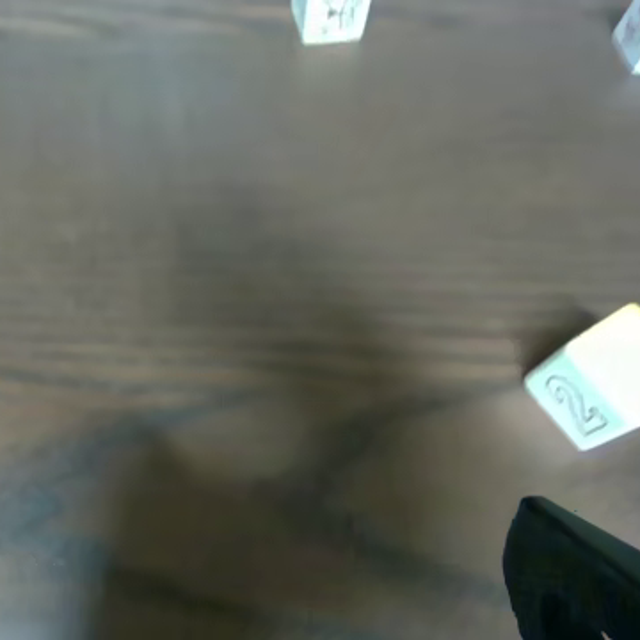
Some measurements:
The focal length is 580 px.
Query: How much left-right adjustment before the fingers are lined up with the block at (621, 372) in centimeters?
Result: 11.5 to the right
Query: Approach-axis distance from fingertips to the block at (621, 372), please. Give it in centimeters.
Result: 7.5
